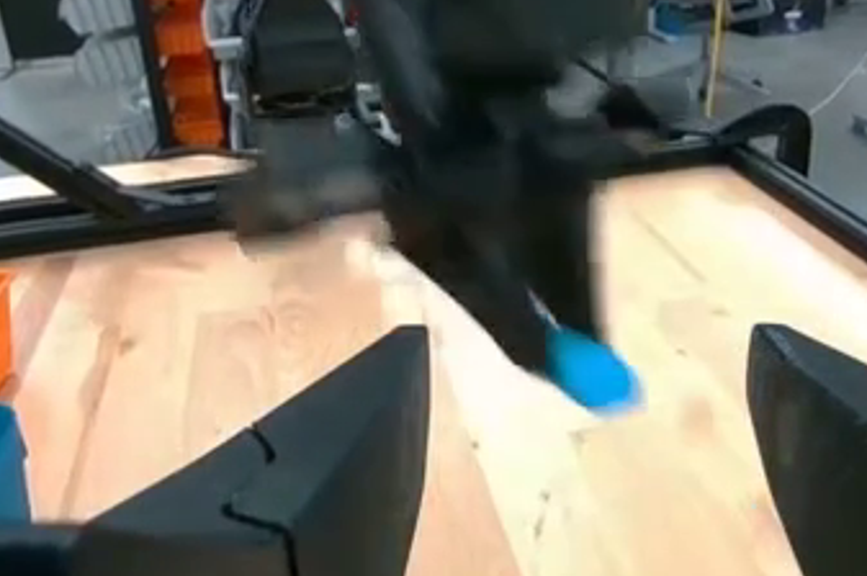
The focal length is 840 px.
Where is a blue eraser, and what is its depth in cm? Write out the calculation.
Location: (593, 376)
Edge pixels: (551, 335), (624, 408)
Size in the image = sqrt((624 - 551)**2 + (408 - 335)**2) = 103 px
True size ~ 3.8 cm
Distance = focal length * true size / size in the image = 840 * 3.8 / 103 = 31.0 cm
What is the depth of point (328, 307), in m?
0.538
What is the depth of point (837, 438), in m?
0.082
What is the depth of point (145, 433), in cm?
42.7
